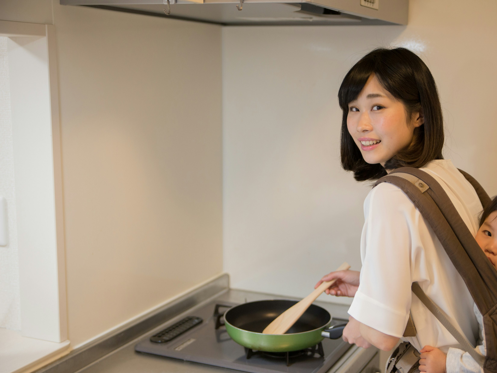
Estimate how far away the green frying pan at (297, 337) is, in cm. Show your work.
Edge pixels: (225, 325), (329, 325)
Real size ≈ 26.9 cm
Apparent size = 329 - 225 = 104 px
Focal length ≈ 510 px
Distance = focal length · real size / apparent size = 510 · 26.9 / 104 = 131.9 cm
